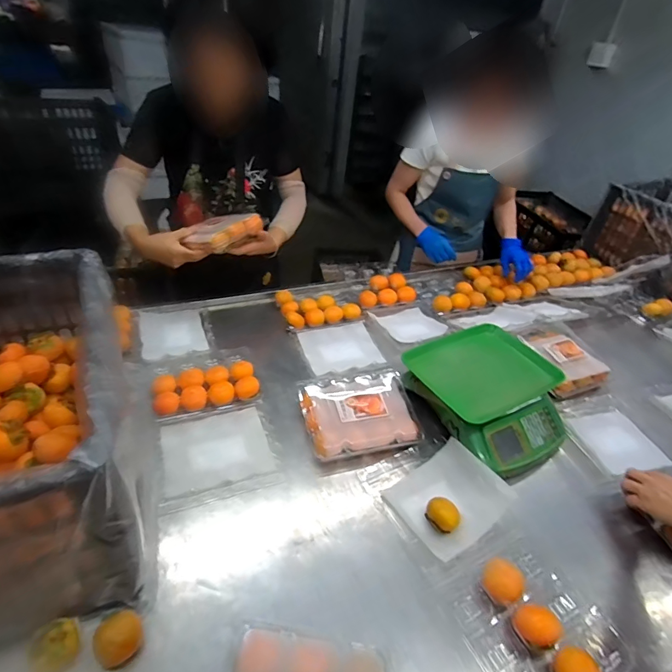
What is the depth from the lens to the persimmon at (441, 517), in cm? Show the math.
Edge pixels: (443, 497), (443, 533)
Actual size across the view ~ 6.1 cm
Apparent size = 533 - 497 = 36 px
Focal length ~ 420 px
Distance from the camera = focal length * actual size / apparent size = 420 * 6.1 / 36 = 71.2 cm
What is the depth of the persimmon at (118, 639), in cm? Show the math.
Edge pixels: (118, 610), (118, 669)
Actual size across the view ~ 7.2 cm
Apparent size = 669 - 610 = 59 px
Distance from the camera = focal length * actual size / apparent size = 420 * 7.2 / 59 = 51.3 cm
